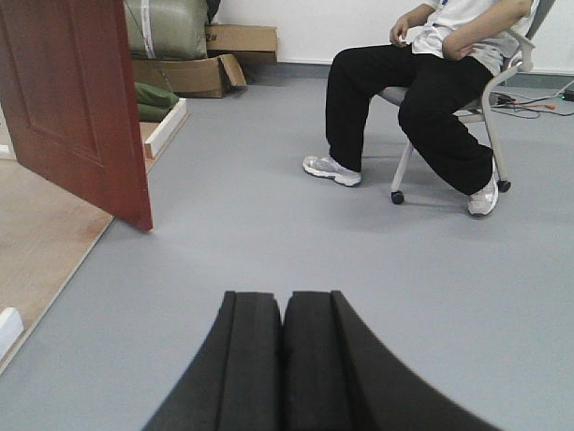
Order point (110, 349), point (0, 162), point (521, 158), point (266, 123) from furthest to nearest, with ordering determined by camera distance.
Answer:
point (266, 123)
point (521, 158)
point (0, 162)
point (110, 349)

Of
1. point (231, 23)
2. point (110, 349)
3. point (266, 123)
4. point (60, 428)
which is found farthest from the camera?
point (231, 23)

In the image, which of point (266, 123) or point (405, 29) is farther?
point (266, 123)

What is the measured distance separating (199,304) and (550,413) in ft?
3.100

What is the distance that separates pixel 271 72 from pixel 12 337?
2663 mm

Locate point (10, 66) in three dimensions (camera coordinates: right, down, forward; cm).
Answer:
(-103.1, -55.9, 172.7)

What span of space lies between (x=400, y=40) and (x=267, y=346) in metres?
1.938

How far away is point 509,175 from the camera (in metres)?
2.179

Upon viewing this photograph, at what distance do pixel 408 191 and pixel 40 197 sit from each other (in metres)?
1.517

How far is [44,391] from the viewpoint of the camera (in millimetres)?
1130

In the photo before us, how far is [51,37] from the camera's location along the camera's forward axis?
4.863 ft

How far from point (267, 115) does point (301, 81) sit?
2.410ft

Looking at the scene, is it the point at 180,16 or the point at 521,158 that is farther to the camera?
the point at 180,16

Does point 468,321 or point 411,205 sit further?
point 411,205

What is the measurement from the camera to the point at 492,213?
1.903 metres

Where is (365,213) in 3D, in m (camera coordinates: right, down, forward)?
(0.314, -0.009, 1.861)

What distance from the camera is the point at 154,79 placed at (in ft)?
9.529

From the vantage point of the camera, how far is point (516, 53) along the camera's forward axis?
5.729ft

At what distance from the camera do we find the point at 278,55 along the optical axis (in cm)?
336.5

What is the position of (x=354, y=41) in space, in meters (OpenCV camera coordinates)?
(0.472, -1.219, 3.247)

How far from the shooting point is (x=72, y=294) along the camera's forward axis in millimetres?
1413

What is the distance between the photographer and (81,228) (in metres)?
1.691

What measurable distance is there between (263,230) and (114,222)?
558 mm
